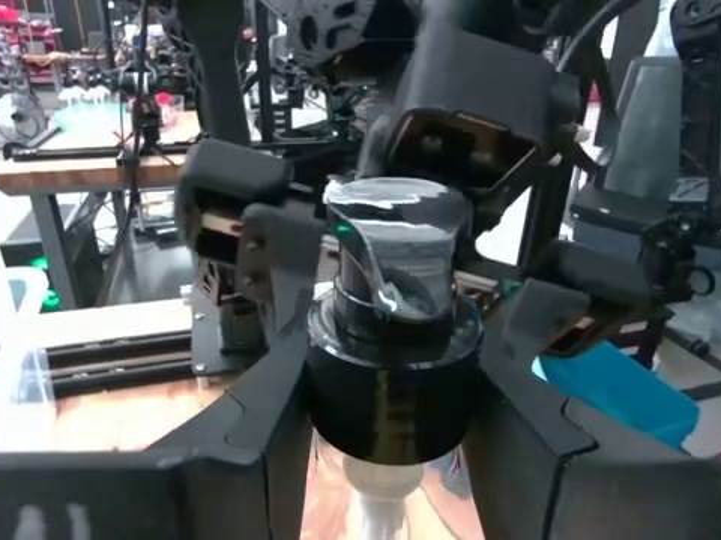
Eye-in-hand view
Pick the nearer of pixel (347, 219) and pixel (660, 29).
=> pixel (347, 219)
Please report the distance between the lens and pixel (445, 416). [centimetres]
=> 8.4
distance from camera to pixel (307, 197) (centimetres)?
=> 18.5
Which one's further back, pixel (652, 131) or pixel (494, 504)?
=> pixel (652, 131)
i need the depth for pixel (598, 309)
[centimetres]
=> 20.0
